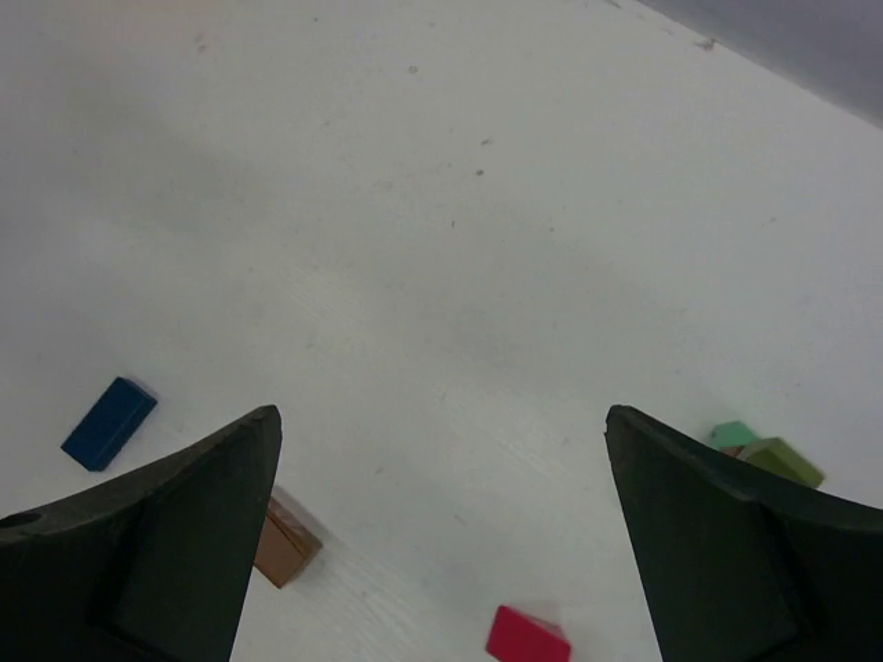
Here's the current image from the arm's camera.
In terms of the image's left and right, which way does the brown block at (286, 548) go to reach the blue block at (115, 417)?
Left
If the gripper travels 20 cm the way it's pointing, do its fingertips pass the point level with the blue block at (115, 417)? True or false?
True
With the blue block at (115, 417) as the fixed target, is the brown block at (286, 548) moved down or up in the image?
Up
